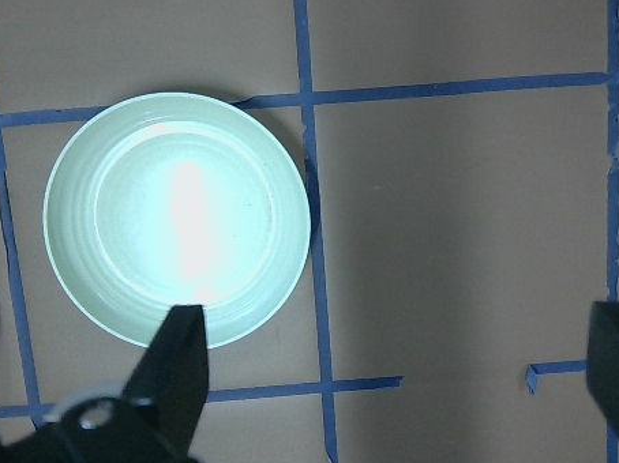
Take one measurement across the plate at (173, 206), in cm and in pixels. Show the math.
Actual span ≈ 19.7 cm
Edges: (44, 219), (308, 219)
Apparent span = 308 - 44 = 264 px
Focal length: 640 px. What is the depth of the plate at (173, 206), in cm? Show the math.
Distance = focal length × actual span / apparent span = 640 × 19.7 / 264 = 47.8 cm
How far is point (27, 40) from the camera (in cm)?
47.4
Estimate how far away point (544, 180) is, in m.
0.51
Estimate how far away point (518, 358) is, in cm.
52.9
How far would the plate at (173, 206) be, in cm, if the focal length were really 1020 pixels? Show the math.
Distance = focal length × actual span / apparent span = 1020 × 19.7 / 264 = 76.1 cm
